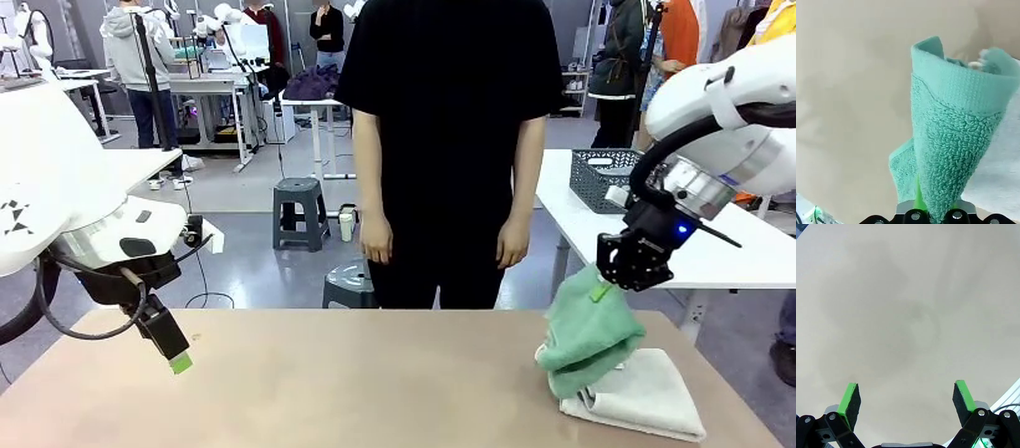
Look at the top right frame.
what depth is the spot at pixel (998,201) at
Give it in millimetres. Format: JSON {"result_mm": 302}
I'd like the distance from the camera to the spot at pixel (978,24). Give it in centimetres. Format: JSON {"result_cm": 25.5}
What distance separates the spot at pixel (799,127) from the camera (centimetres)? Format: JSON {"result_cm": 55.0}
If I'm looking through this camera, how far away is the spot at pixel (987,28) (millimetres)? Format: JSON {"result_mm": 251}
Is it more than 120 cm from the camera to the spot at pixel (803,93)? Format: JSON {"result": false}
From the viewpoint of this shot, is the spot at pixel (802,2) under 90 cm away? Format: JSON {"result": true}
